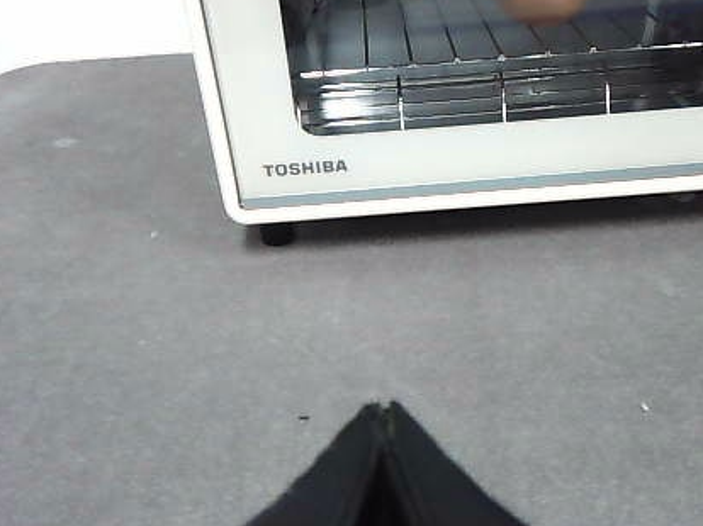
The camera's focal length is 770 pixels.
[request] From this vantage point, how far off is pixel (247, 99)? Answer in inches. A rough figure will do. Spell it out.
[reply] fourteen inches
[request] Is pixel (461, 489) nearer the camera than the grey table at (82, 375) is?
[reply] yes
